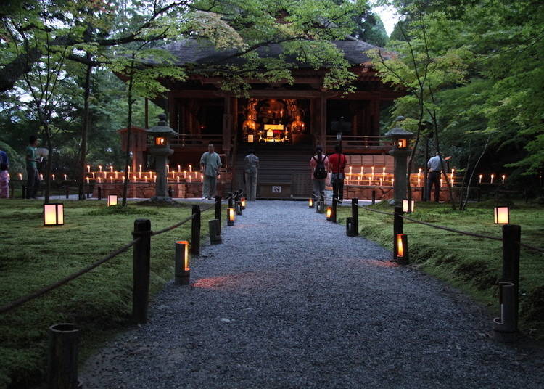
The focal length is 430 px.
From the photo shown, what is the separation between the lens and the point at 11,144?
2311cm

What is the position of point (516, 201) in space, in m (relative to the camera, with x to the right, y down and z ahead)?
(9.23, 0.26, 16.28)

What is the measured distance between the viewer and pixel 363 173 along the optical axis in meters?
18.7

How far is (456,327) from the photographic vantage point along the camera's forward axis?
3.33 meters

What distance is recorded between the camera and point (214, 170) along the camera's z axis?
48.8ft

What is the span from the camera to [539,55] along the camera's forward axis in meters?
5.87

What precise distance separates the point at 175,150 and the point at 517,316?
19.4m

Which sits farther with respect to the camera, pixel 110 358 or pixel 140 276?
pixel 140 276

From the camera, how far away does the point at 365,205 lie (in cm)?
1417

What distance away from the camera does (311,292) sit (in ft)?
13.7

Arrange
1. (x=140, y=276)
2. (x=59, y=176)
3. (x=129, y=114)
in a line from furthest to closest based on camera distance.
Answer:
(x=59, y=176)
(x=129, y=114)
(x=140, y=276)

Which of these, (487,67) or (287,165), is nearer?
(487,67)

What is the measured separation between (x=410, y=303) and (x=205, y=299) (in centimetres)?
187

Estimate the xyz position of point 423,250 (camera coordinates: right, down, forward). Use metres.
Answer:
(2.08, 0.76, 5.93)

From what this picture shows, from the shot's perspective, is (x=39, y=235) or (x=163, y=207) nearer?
(x=39, y=235)

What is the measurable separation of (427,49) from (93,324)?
10.0 metres

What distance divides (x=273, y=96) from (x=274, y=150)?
2.65 m

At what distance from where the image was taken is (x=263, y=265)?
5.39m

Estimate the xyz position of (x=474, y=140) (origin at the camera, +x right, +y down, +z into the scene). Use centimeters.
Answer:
(821, -220, 1755)

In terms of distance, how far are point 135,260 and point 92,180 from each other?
1789cm

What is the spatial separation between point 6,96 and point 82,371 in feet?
51.3

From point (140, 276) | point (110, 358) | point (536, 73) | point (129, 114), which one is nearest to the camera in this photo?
point (110, 358)

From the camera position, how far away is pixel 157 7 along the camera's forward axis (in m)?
10.0
